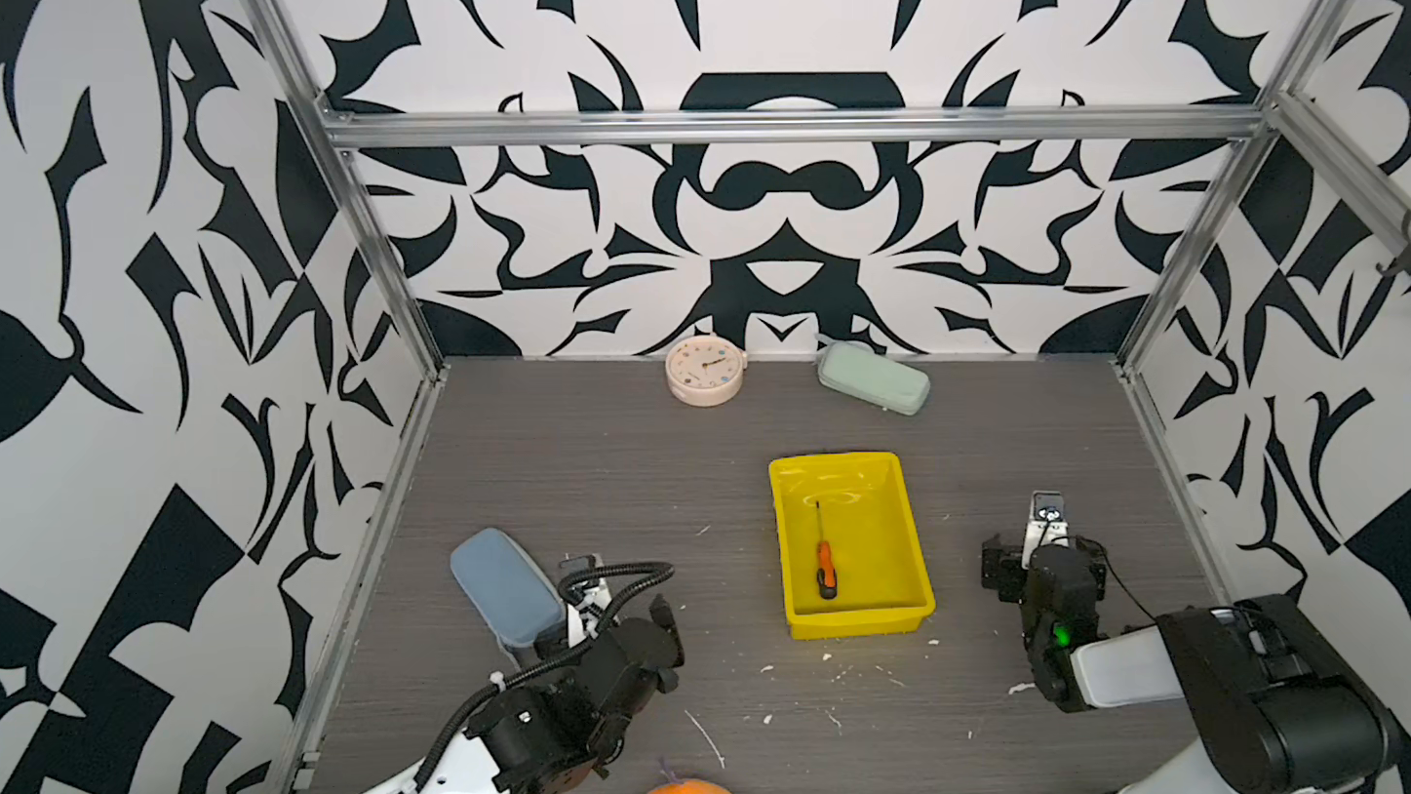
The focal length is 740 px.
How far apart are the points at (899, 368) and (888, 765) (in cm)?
59.3
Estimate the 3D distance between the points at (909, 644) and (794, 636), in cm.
14.4
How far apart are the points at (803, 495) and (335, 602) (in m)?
0.66
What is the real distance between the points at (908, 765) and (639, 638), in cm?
40.9
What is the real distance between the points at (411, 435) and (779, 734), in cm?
77.0
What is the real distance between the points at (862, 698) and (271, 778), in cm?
70.2
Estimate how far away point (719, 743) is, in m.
0.84
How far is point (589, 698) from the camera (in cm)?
59.8
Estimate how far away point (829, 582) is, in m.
0.95
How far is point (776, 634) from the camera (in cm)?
92.5
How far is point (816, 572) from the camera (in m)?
0.97
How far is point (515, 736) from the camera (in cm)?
56.2
